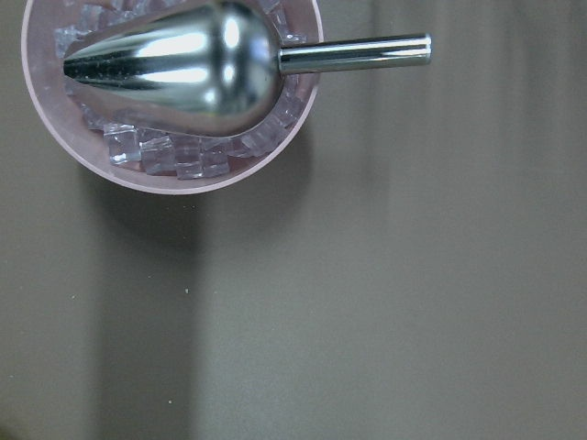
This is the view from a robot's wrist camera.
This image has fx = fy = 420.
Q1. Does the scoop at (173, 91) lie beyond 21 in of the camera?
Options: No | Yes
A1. No

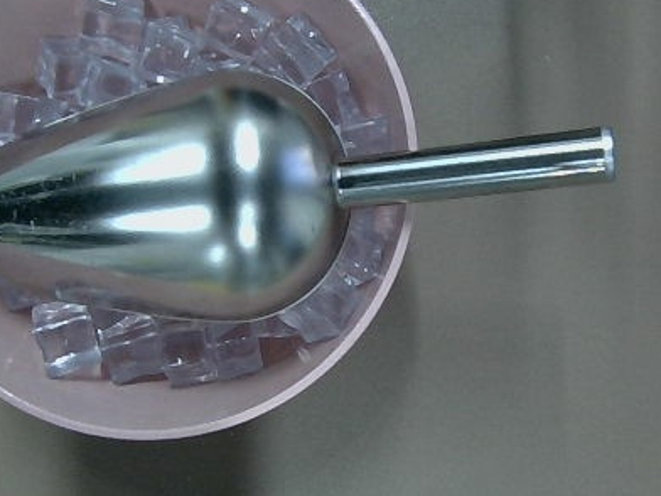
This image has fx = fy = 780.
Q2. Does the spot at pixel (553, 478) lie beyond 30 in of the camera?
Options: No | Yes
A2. No

